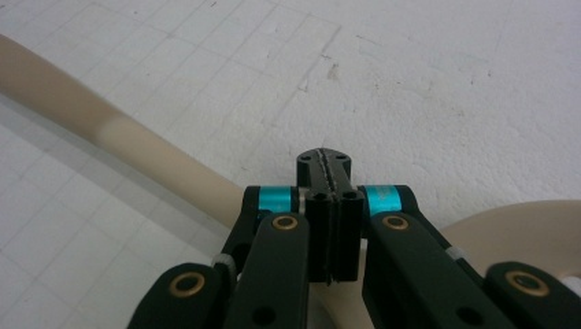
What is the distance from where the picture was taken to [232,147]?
0.413 feet

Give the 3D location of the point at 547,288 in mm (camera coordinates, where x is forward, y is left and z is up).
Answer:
(50, -43, -21)

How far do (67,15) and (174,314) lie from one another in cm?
19.4

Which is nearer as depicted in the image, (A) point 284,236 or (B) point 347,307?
(A) point 284,236

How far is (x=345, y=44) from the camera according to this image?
0.499 feet

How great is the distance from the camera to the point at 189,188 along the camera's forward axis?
0.115 meters

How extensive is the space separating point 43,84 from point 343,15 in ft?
0.490

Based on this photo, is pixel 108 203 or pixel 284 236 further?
pixel 108 203

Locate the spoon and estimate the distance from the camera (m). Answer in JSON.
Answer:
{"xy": [139, 145], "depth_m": 0.123}

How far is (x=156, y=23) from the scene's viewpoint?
16.3 centimetres

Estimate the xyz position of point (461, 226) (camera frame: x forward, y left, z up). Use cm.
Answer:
(9.6, -5.5, -2.0)

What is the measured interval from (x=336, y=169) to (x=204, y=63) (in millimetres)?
99

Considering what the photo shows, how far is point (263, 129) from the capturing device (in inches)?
5.11

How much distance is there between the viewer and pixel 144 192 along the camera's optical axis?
117mm

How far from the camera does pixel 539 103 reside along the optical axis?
0.436ft

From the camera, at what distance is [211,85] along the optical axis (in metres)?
0.142

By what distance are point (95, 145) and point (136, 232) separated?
0.151 feet

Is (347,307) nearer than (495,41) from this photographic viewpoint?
Yes
